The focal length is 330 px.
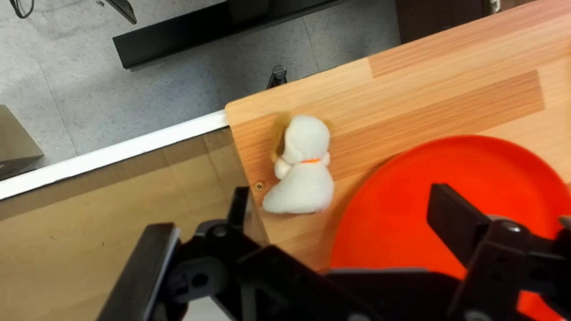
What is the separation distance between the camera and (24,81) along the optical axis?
2.473 feet

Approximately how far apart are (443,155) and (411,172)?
0.082 ft

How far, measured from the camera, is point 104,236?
326mm

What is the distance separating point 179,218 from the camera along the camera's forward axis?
1.096 feet

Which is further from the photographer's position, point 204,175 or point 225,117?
point 204,175

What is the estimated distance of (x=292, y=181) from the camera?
213 millimetres

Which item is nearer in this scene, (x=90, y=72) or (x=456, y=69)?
(x=456, y=69)

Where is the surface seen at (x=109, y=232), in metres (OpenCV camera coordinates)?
(-0.176, 0.071, 0.326)

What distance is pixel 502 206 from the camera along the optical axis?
243 millimetres

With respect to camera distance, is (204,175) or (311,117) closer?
(311,117)

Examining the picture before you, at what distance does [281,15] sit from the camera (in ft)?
2.38

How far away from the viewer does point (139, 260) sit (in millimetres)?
92

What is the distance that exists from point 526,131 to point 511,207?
0.06 metres

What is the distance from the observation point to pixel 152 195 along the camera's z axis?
0.32 m

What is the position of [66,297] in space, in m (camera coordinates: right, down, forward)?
(-0.226, 0.140, 0.338)

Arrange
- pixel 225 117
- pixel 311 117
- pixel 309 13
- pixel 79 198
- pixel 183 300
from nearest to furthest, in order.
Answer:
pixel 183 300, pixel 311 117, pixel 225 117, pixel 79 198, pixel 309 13

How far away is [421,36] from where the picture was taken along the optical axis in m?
0.66

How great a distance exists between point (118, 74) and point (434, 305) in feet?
2.76

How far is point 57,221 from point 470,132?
0.37 meters

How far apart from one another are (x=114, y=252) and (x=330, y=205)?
9.17 inches

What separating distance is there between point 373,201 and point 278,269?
0.17 m

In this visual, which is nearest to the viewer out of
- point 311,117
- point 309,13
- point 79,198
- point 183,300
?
point 183,300

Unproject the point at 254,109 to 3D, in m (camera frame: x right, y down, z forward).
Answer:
(-0.022, -0.037, 0.231)
